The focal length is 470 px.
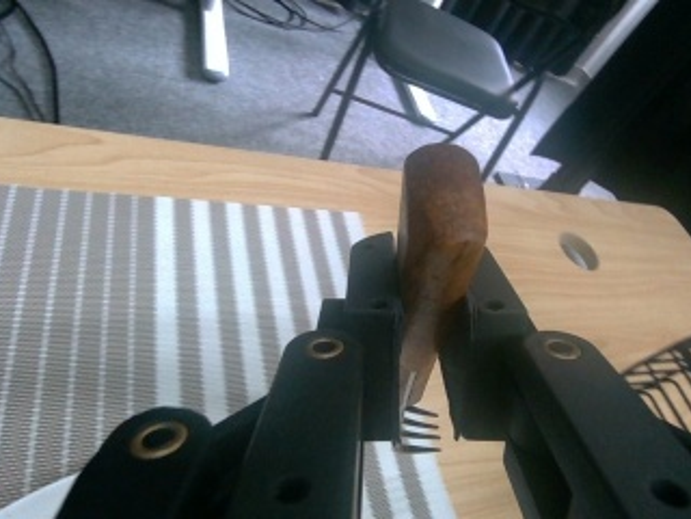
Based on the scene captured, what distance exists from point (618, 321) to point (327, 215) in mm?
291

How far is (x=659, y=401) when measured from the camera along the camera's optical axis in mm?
374

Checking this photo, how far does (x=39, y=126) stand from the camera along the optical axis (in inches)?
12.58

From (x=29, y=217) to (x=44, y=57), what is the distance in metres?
1.221

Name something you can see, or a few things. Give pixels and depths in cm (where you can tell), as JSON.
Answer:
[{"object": "handle", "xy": [437, 232], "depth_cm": 7.5}, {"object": "tines", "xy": [417, 427]}]

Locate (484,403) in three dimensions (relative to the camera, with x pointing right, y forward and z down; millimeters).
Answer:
(24, 79, 25)

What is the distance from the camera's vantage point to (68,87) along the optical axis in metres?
1.199

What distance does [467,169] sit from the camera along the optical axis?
0.264 ft

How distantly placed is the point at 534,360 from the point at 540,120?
2289 mm

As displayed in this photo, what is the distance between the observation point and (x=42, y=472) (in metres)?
0.207

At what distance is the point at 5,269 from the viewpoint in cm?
25.4

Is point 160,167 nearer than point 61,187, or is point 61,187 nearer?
point 61,187

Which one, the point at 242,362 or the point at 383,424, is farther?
the point at 242,362

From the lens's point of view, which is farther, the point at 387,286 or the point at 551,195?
the point at 551,195

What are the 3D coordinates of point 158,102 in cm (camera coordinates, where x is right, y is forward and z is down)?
(-49.8, 128.0, -41.9)

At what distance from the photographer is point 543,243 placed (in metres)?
0.456

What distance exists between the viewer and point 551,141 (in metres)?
1.504

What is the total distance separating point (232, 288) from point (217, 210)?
0.063 m
